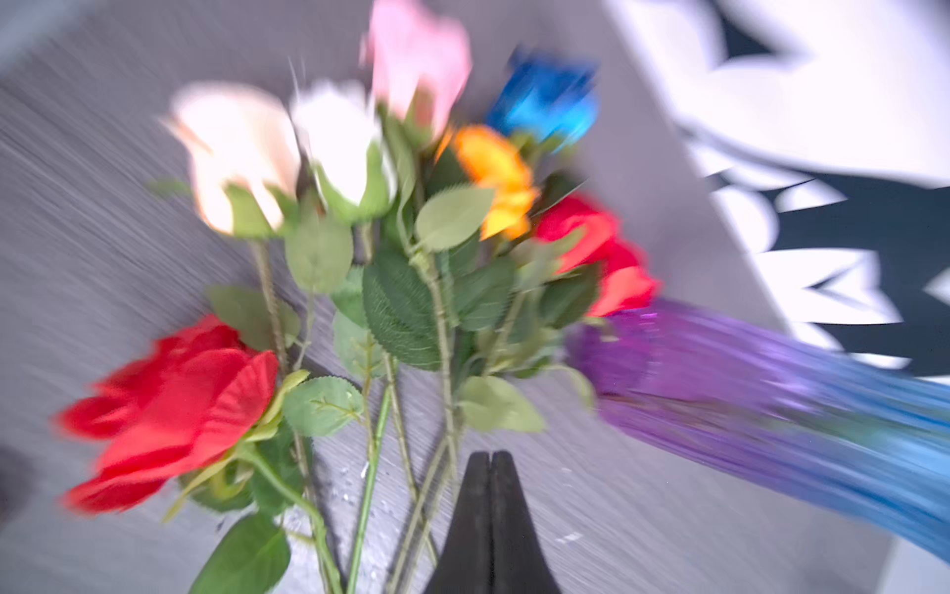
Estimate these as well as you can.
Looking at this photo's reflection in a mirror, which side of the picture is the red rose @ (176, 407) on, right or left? right
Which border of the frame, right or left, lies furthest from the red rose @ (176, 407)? right
